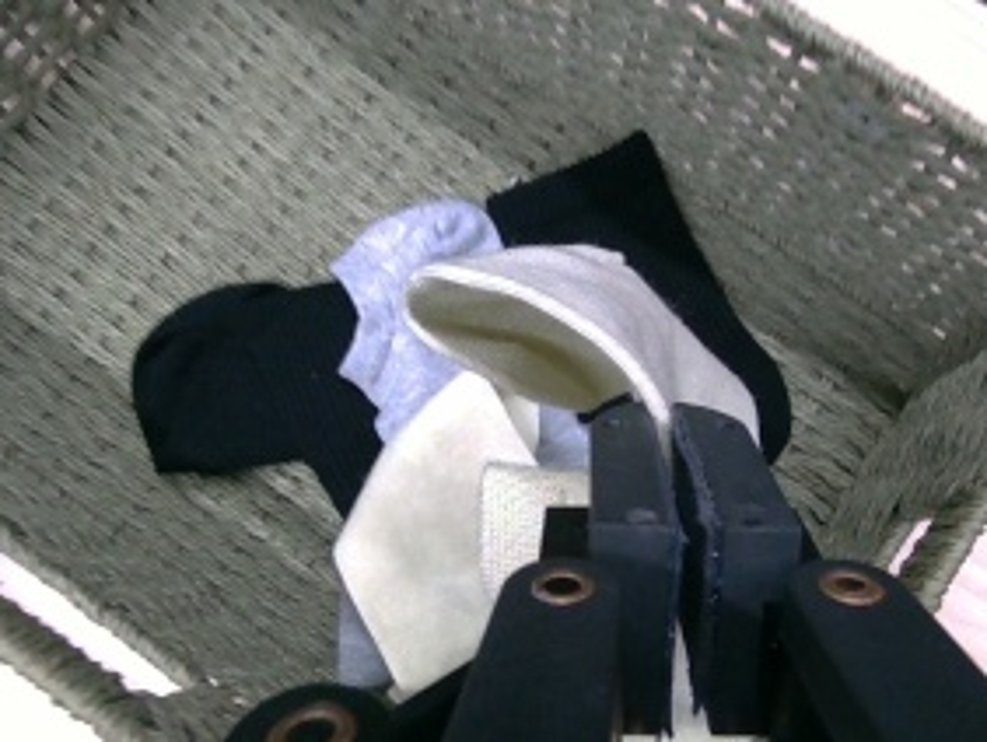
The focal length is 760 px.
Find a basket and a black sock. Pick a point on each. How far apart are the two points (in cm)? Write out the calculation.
Basket: at (124, 155), depth ≈ 31.9 cm
Black sock: at (243, 393), depth ≈ 29.4 cm
Difference across the image ≈ 11.9 cm
Depth difference = 31.9 − 29.4 = 2.5 cm
Straight-line distance = √(difference across the image² + depth difference²) = √(11.9² + 2.5²) = 12.2 cm
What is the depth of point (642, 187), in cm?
31.3
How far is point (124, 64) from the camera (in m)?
0.32
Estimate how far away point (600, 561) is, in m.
0.08
